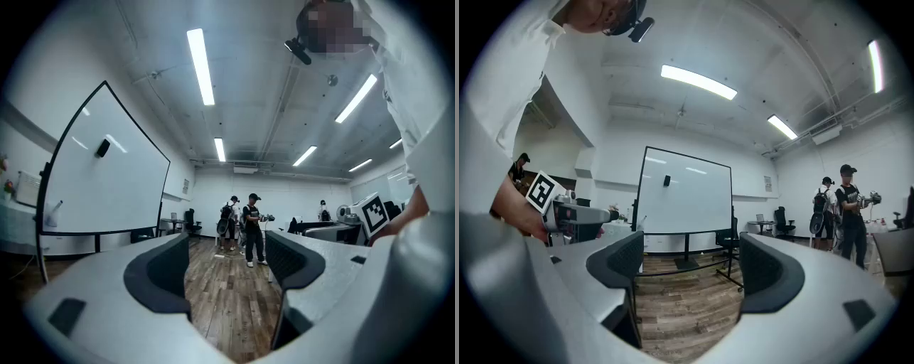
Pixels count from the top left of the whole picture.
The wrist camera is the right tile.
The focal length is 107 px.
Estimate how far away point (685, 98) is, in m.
2.047
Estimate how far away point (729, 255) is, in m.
1.347
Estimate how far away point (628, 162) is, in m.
2.320
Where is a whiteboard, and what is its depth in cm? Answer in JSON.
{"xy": [686, 192], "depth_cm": 124.8}
